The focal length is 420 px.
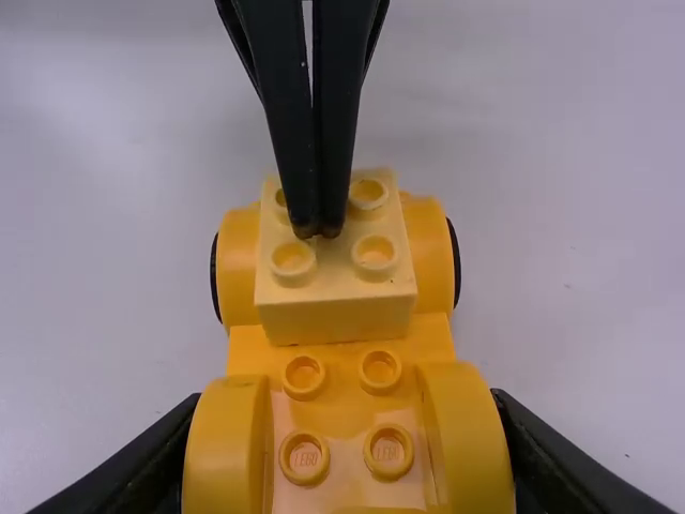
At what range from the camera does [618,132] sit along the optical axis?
16.7cm

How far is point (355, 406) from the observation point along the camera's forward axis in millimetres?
88

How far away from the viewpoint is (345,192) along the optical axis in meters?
0.079

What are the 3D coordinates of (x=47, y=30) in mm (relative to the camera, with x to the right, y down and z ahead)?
(-166, -130, 233)

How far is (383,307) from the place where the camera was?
0.282 feet

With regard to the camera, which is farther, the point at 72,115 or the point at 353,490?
the point at 72,115

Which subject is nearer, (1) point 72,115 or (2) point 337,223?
(2) point 337,223

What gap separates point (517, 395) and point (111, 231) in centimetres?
13.9

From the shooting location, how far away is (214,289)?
0.337ft

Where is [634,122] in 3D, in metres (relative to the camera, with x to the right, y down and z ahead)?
(0.119, -0.057, 0.170)

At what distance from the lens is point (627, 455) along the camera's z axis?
0.099 metres

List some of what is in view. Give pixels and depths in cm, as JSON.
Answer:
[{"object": "pale yellow block", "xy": [334, 313], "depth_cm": 8.7}]

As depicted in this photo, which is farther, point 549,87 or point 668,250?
point 549,87

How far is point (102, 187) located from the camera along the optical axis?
158mm

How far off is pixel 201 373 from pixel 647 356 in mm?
121

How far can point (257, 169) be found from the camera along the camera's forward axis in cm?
16.1

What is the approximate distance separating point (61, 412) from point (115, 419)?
1.5 centimetres

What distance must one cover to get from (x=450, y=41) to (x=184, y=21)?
5.78 inches
